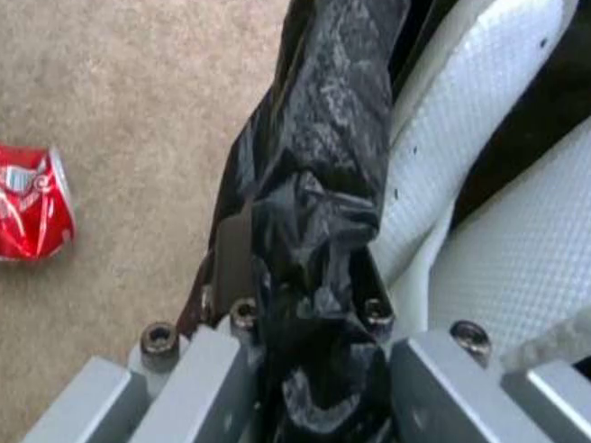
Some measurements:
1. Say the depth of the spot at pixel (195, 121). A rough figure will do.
Estimated at 0.40 m.
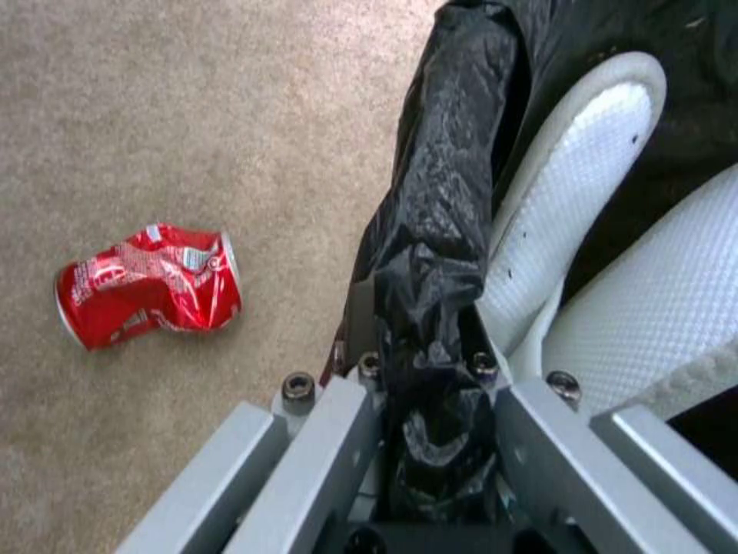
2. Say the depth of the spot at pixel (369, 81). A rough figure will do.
Estimated at 0.46 m.
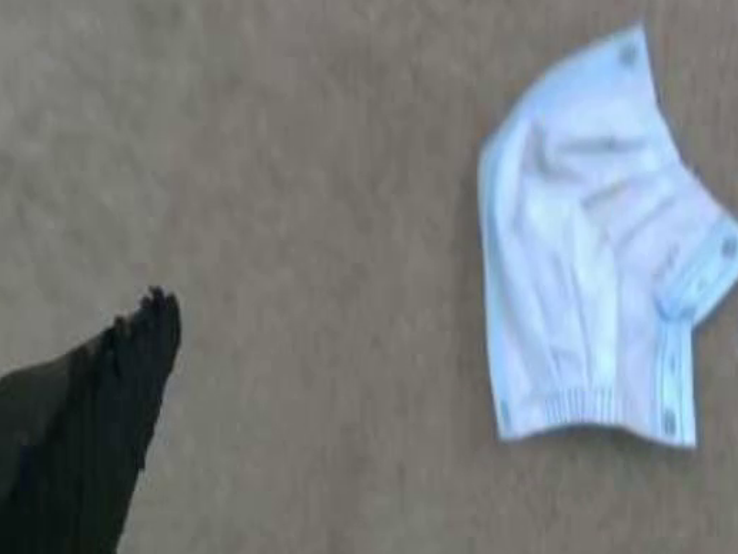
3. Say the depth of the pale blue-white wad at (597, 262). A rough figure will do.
Estimated at 0.27 m.
